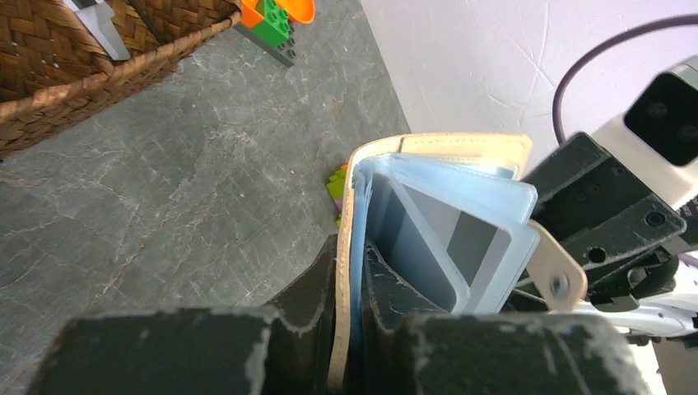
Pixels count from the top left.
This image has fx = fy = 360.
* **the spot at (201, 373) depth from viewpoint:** 1.2 inches
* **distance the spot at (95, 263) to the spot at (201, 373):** 7.8 inches
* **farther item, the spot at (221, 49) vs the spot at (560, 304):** The spot at (221, 49)
